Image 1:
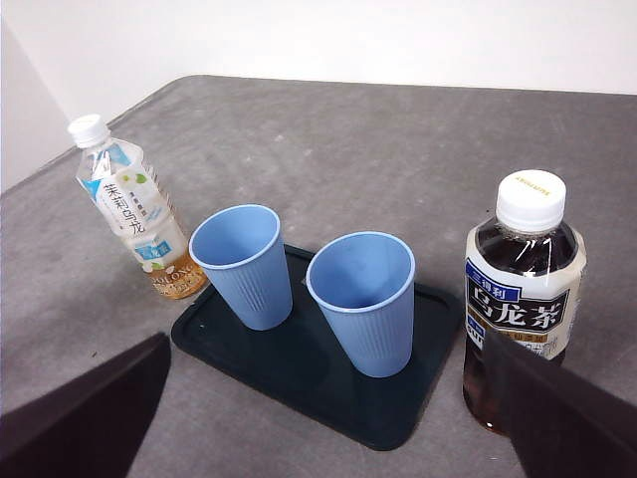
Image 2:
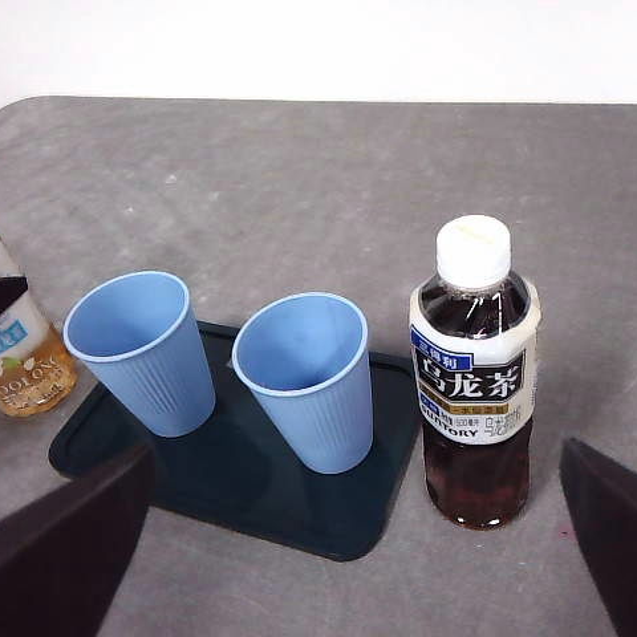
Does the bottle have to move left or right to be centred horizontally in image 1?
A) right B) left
A)
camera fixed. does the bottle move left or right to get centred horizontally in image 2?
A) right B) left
B)
